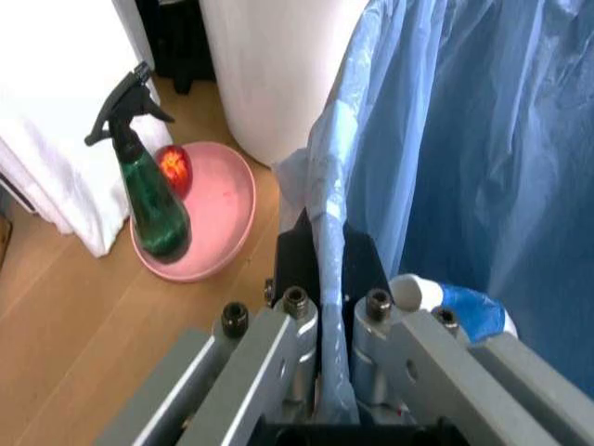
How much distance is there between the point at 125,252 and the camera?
49.6 centimetres

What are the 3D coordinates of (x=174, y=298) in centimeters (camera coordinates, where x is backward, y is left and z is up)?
(-46.5, 18.6, -8.7)

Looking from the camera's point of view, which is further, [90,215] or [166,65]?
[166,65]

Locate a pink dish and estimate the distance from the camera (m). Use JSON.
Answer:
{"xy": [218, 219], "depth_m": 0.508}

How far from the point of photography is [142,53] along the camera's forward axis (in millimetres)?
614

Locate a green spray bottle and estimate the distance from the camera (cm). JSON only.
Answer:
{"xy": [149, 191], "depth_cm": 40.2}

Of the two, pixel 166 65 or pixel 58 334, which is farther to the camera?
pixel 166 65

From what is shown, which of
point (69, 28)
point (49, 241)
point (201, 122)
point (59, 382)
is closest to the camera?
point (69, 28)

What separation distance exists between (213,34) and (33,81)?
0.23 metres

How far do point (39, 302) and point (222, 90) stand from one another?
0.38 metres

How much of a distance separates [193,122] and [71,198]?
0.850ft

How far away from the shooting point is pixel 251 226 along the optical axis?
1.606 ft

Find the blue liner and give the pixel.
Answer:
[464, 139]

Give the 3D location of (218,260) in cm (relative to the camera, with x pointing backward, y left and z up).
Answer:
(-47.8, 12.1, -4.3)

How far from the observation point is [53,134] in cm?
37.3

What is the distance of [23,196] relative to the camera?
1.567ft

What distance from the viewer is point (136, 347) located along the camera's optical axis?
43.6 centimetres

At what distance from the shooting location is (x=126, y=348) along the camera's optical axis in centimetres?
43.5

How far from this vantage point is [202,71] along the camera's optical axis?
64.7cm

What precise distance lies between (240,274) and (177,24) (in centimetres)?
44.6
